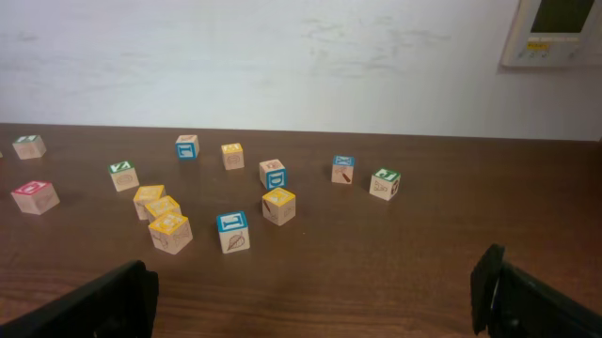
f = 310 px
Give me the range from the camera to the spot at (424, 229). 37.1cm.
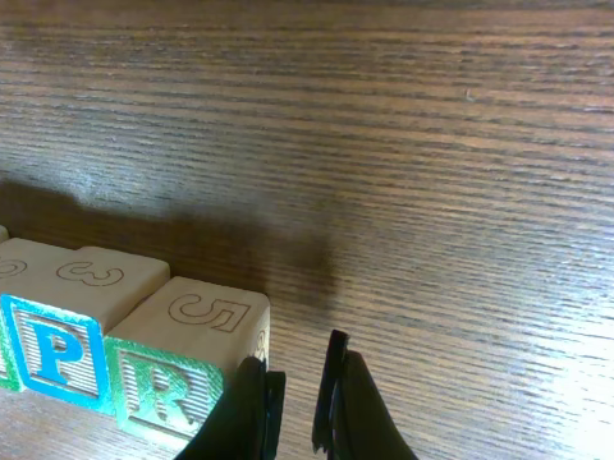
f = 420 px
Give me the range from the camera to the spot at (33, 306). 9.4cm.
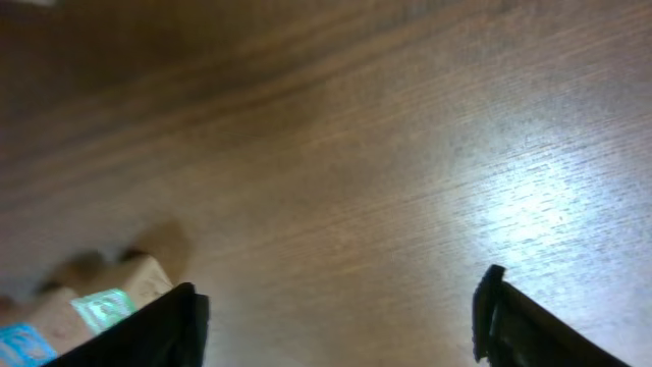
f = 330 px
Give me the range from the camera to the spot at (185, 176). 17.3cm.
